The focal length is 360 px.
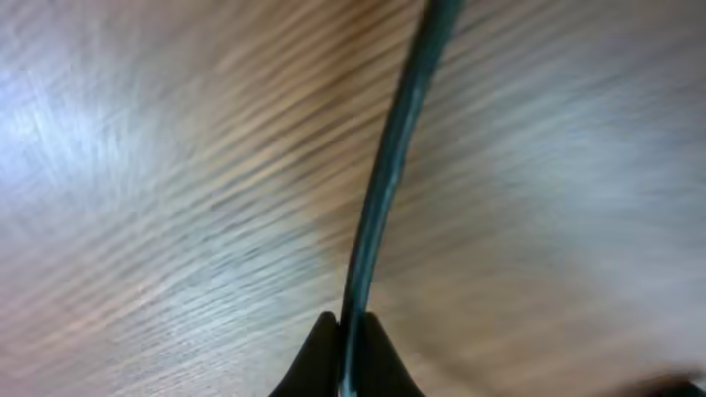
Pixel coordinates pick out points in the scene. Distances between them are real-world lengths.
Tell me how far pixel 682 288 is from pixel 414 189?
0.106 metres

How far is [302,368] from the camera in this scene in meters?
0.063

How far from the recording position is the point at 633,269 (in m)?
0.111

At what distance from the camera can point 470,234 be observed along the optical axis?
0.319 ft

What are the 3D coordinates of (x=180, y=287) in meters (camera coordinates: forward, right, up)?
(0.100, -0.047, -0.025)

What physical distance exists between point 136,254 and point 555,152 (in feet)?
0.353

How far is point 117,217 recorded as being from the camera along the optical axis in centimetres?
8.5

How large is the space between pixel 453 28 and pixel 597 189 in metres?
0.059

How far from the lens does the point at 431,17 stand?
0.066 m

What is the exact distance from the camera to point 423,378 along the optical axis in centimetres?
13.8

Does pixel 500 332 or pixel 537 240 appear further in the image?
pixel 500 332

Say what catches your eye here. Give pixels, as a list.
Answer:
- single cable [386, 188]

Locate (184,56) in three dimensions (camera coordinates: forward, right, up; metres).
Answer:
(0.067, -0.031, 0.026)

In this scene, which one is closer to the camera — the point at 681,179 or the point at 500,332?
the point at 681,179

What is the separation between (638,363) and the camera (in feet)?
0.474

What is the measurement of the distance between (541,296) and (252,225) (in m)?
0.093

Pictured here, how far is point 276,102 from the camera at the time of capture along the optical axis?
7.3 cm
